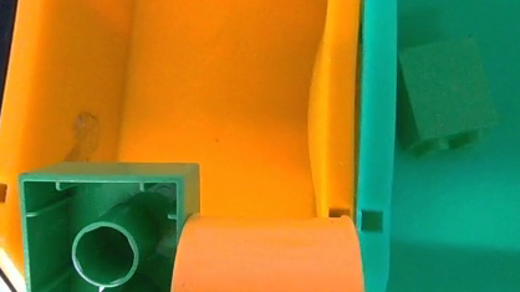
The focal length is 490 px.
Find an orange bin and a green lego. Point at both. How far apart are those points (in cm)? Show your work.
Orange bin: at (190, 5), depth ≈ 24.4 cm
Green lego: at (444, 101), depth ≈ 19.4 cm
Gap in the image plane ≈ 12.1 cm
Depth gap = 24.4 - 19.4 = 5.0 cm
Total distance = √(gap in the image plane² + depth gap²) = √(12.1² + 5.0²) = 13.1 cm
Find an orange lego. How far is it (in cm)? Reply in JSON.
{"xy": [259, 285], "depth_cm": 7.6}
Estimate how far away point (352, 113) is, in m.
0.155
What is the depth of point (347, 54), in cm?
15.7
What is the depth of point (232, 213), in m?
0.230
